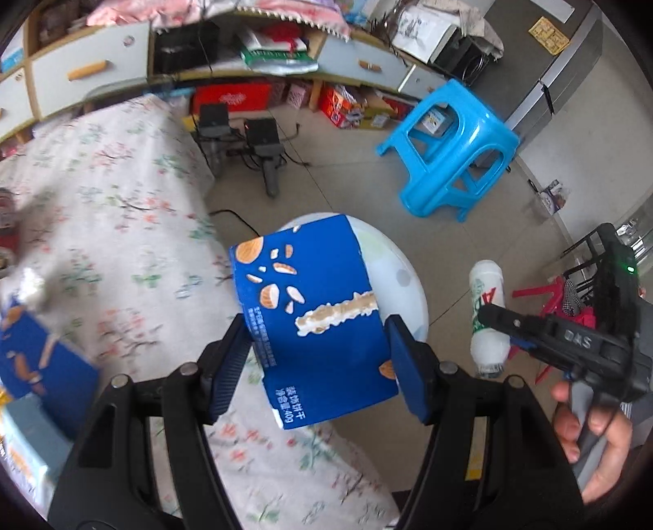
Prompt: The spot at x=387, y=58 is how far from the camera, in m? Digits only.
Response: 0.750

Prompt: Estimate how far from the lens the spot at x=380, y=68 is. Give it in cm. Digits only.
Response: 79.6

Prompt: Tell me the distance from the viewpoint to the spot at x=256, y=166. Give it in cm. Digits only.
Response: 68.8

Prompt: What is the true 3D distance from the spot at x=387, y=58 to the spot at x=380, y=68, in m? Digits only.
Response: 0.057

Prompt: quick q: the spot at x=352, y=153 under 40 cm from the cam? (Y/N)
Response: N

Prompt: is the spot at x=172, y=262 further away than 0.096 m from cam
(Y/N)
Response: Y

